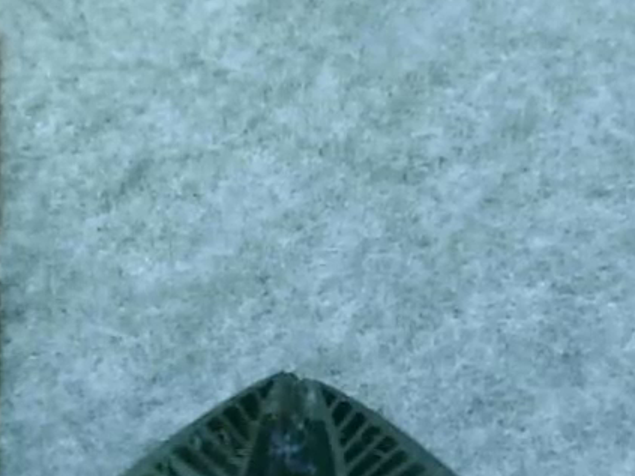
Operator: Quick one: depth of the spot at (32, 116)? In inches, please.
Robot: 7.2 in
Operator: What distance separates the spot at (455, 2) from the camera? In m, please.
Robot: 0.169 m
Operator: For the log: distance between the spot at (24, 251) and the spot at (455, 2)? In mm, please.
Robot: 123 mm
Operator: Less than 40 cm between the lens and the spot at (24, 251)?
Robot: Yes
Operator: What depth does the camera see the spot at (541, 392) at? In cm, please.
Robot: 13.7 cm
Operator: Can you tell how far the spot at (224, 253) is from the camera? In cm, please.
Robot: 16.0 cm
